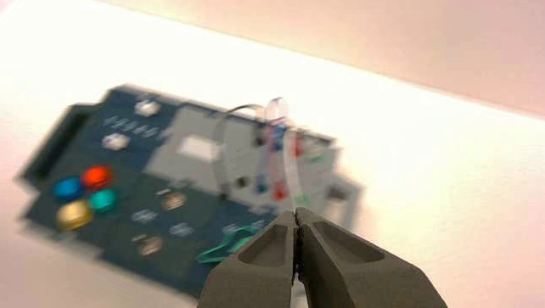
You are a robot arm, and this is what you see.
The estimated depth of the spot at pixel [77, 177] from the camera is 42.6 cm.
The estimated depth of the spot at pixel [377, 114] from the camera is 53.9 cm.
The estimated depth of the top switch at [172, 202] from the camera is 40.4 cm.
The estimated depth of the spot at pixel [289, 70] from the camera is 59.3 cm.
The estimated depth of the spot at pixel [268, 305] from the camera is 7.1 cm.
The estimated depth of the spot at pixel [151, 162] from the camera is 43.1 cm.
Measured from the camera, the farther of the spot at pixel [284, 35] and the spot at pixel [382, 295] is the spot at pixel [284, 35].
The direct distance between the spot at pixel [382, 295] and the top switch at [172, 202] works out to 35.7 cm.
